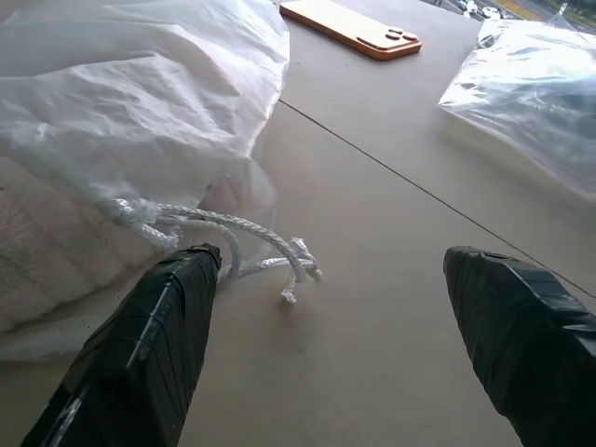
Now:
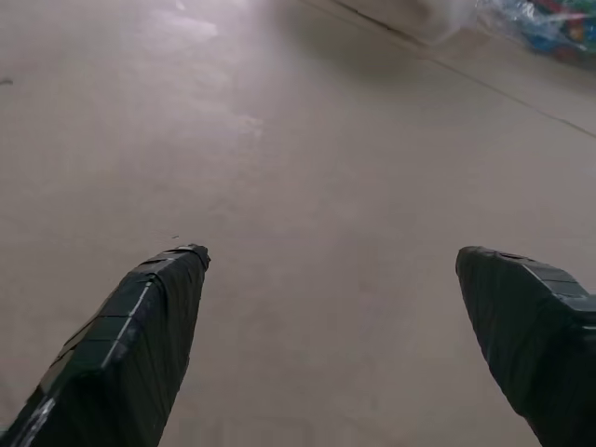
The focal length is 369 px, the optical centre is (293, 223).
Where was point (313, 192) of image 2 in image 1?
out of view
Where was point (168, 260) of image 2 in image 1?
on the gripper
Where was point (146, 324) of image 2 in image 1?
on the gripper
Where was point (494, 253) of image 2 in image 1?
on the gripper
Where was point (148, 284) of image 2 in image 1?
on the gripper
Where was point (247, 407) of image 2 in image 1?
out of view
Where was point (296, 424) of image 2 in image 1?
out of view
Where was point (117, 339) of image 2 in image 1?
on the gripper
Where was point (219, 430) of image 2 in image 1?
out of view
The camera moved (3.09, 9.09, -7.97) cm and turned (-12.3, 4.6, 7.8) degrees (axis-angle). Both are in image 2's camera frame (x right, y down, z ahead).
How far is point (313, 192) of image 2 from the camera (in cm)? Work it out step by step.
Match in image 1: out of view, so can't triangulate
Depth ≈ 17.5 cm
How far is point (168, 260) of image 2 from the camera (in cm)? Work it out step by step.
Match in image 1: it moves with the camera, so can't triangulate
Depth ≈ 8.2 cm
